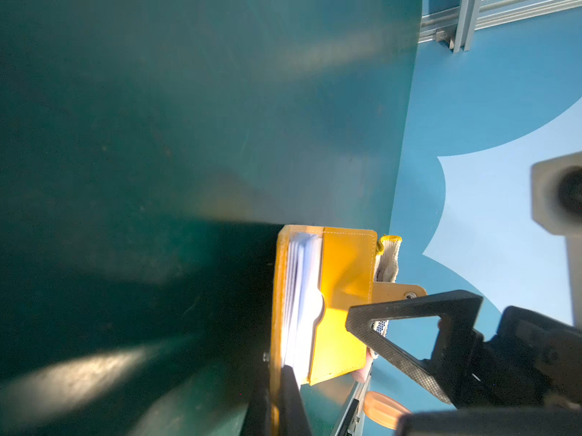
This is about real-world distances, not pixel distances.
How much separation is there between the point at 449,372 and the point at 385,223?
392mm

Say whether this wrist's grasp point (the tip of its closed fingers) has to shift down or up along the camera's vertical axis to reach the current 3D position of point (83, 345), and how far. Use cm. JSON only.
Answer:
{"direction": "up", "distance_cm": 3.0}

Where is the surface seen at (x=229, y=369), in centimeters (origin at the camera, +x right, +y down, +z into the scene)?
(-2.9, 6.7, 10.7)

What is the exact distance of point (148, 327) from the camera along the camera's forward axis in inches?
2.73

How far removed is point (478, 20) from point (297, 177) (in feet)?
2.21

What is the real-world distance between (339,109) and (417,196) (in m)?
0.50

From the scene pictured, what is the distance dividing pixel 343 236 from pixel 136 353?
11.6 centimetres

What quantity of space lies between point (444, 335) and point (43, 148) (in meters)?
0.20

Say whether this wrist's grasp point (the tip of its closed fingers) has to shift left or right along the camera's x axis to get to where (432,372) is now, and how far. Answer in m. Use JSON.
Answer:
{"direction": "right", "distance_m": 0.097}

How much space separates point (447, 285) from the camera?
596 mm

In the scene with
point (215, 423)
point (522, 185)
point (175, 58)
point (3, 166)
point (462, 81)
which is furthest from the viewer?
point (462, 81)

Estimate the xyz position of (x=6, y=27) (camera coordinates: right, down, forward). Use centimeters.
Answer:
(-5.1, -3.2, 4.3)

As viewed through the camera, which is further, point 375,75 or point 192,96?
point 375,75

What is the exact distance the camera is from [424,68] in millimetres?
619

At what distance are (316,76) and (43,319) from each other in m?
0.16

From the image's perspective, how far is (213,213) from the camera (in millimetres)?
90

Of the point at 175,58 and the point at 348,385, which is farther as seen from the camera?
the point at 348,385

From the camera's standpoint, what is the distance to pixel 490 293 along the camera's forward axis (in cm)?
56.2

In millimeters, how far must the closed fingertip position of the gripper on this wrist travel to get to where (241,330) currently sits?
30

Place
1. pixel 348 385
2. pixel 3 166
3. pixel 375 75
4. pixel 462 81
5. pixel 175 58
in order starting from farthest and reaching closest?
1. pixel 462 81
2. pixel 348 385
3. pixel 375 75
4. pixel 175 58
5. pixel 3 166

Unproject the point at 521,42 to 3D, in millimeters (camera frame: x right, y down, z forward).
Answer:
(450, -321, 562)

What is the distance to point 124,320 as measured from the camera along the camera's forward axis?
6.3cm

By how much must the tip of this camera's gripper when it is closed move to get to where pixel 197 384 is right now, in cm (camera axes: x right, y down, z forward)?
(-2.9, 0.2, 0.1)

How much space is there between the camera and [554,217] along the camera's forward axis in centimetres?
11.6

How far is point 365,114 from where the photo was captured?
269mm

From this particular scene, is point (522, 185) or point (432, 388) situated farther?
point (522, 185)

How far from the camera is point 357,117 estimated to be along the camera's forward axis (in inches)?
9.73
